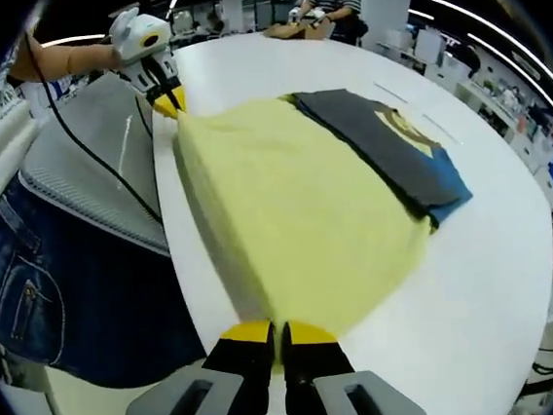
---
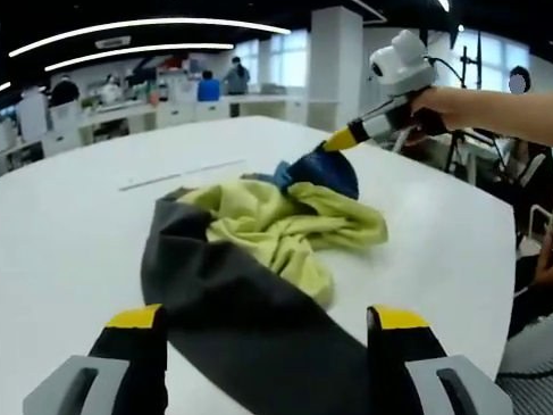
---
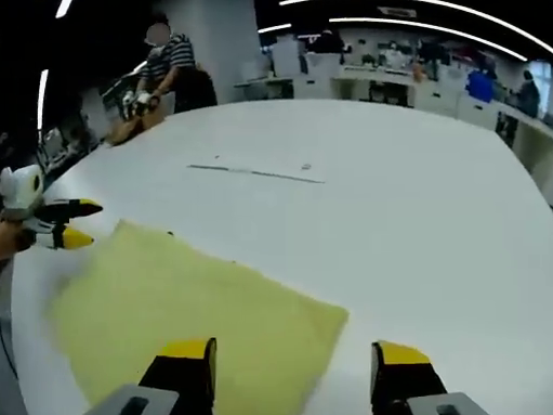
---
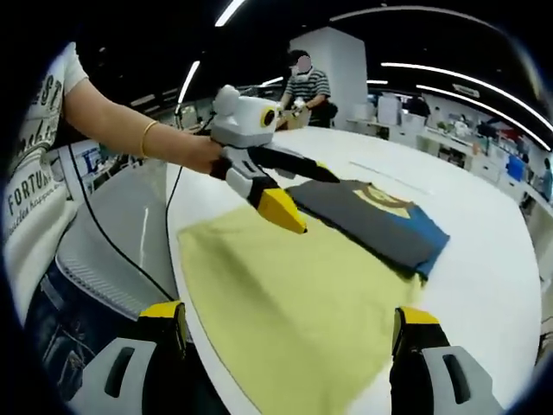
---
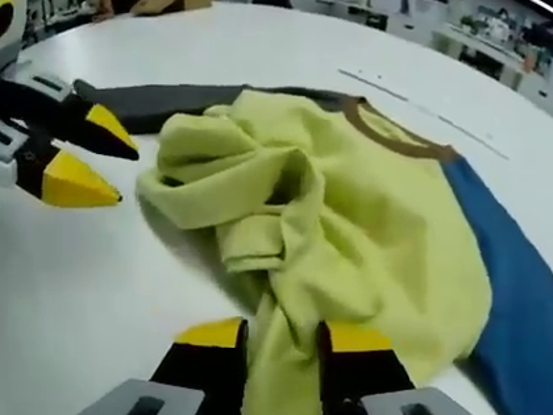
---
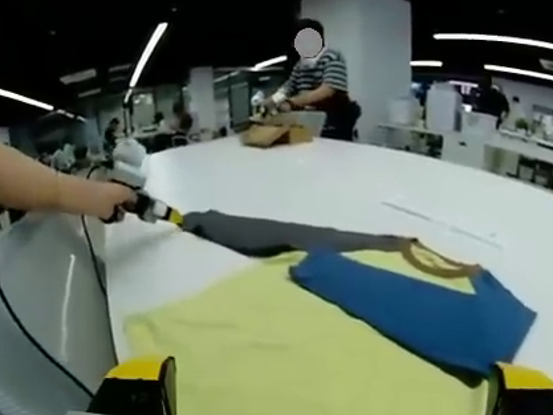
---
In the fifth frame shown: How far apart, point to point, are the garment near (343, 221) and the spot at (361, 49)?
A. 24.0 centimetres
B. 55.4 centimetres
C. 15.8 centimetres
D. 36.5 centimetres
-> B.
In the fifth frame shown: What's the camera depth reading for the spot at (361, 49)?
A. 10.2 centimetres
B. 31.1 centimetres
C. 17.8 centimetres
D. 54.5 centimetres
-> D.
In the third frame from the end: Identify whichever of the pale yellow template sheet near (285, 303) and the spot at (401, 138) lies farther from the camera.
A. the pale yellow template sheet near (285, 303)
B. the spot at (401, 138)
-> B.
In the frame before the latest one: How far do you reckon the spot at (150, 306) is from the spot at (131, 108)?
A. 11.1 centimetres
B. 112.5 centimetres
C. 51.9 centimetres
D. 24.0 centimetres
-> D.
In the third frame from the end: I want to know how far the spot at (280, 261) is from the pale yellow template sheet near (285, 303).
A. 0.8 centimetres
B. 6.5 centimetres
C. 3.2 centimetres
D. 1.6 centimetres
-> B.
